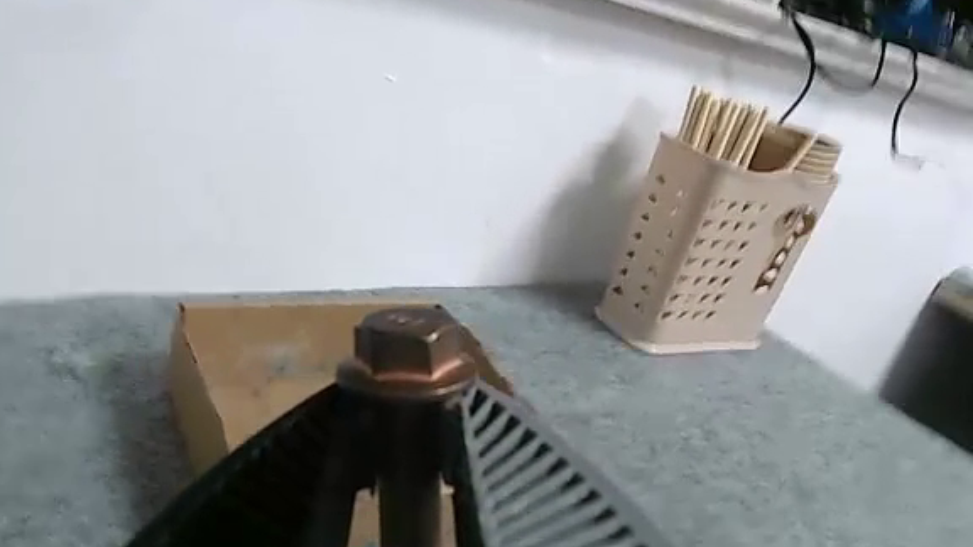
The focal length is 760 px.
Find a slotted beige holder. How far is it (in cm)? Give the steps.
Pixel: (715, 238)
Endpoints: (675, 351), (745, 170)
Span in pixels = √((745 - 675)² + (351 - 170)²) = 194 px
Actual span ≈ 15.9 cm
Distance = focal length × actual span / span in pixels = 760 × 15.9 / 194 = 62.3 cm
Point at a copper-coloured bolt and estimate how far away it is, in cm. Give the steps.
Pixel: (407, 348)
Endpoints: (355, 352), (465, 352)
Span in pixels = 465 - 355 = 110 px
Actual span ≈ 1.8 cm
Distance = focal length × actual span / span in pixels = 760 × 1.8 / 110 = 12.4 cm
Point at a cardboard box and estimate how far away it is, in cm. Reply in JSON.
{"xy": [247, 360], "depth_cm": 42.0}
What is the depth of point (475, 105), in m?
0.56
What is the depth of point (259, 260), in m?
0.53
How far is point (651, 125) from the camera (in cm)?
66.6
